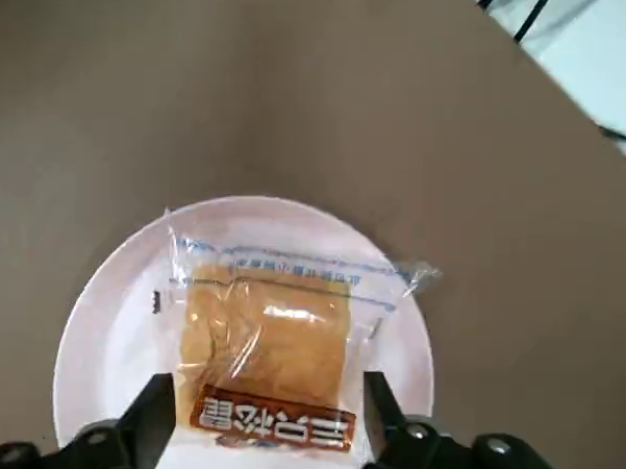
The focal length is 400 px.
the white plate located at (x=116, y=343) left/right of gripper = Left.
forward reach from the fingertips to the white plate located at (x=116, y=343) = 2.1 inches.
